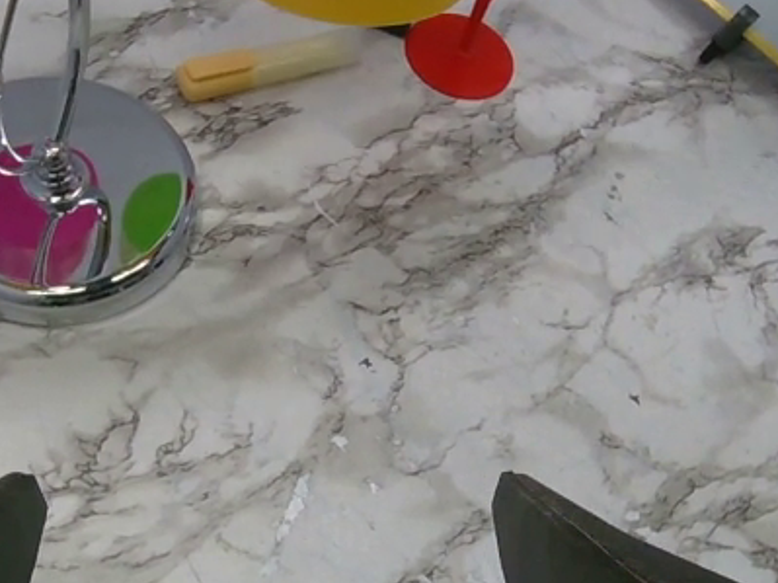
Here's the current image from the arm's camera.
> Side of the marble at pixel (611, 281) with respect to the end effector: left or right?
Right
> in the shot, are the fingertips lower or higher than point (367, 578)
Higher
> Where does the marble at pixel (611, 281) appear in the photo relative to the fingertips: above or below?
Above
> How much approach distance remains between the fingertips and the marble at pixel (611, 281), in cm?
25.9 centimetres
